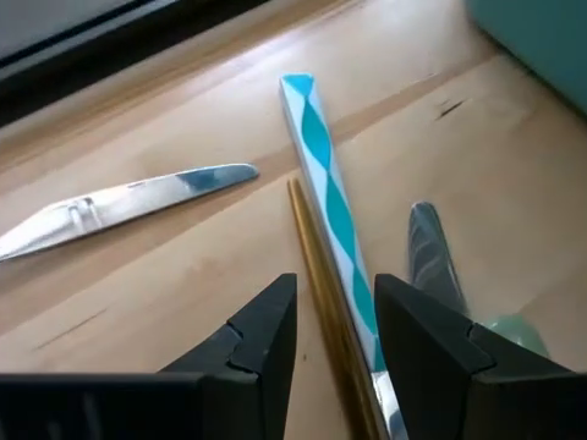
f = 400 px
Measured from the camera, the farther of the thin gold utensil near column 321, row 275 and the spot at column 467, row 55 is the spot at column 467, row 55.
Measured in 3D, the distance from the knife near column 125, row 208 to the striped teal-and-white handle near column 325, row 165 is 77 millimetres.
The striped teal-and-white handle near column 325, row 165 lies at roughly 146 millimetres from the camera.
In this photo, of the knife near column 125, row 208 and the spot at column 86, row 32, the more distant one is the spot at column 86, row 32.
The direct distance between the thin gold utensil near column 321, row 275 and the spot at column 23, row 408 works out to 104 millimetres.
